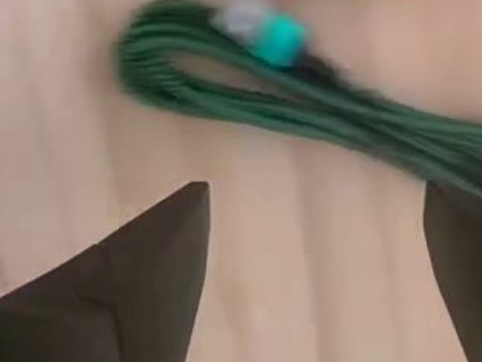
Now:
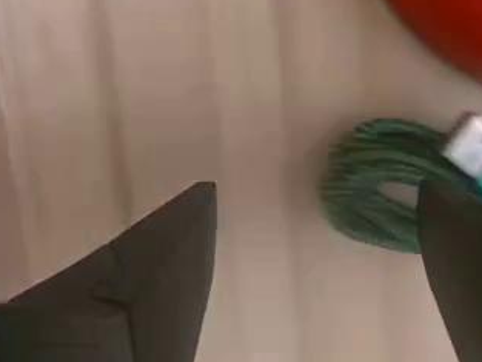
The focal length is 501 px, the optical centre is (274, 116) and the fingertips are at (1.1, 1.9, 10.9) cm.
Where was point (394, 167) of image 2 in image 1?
[169, 36]
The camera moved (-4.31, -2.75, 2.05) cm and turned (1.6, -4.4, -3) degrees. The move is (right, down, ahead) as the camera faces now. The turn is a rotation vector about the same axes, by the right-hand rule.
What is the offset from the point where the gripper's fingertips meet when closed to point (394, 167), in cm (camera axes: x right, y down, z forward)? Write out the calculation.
Same point in image 1: (169, 36)
Lens distortion: small
Corrected for the turn = (169, 36) rotated by (-1.6, 4.4, 3) degrees = (213, 47)
Parallax in x = 213 - 394 = -181 px
Pixels from centre = 213 - 274 = -61 px
Depth = (focal length × move right - pixels from centre × move ahead) / parallax = (501 × (-4.31) - (-61) × 2.05) / (-181) = (-2159.31 - (-125.05)) / (-181) = -2034.26 / (-181) = 11.2 cm
Right of the camera = (x - centre x) × depth / focal length = (394 - 274) × 11.2 / 501 = 2.7 cm
Down from the camera = (y - centre y) × depth / focal length = (167 - 116) × 11.2 / 501 = 1.1 cm
Offset = (right, down, depth) - fingertips = (2.7, 1.1, 11.2) - (1.1, 1.9, 10.9) = (1.6, -0.8, 0.3) cm
Between the fingers? maybe
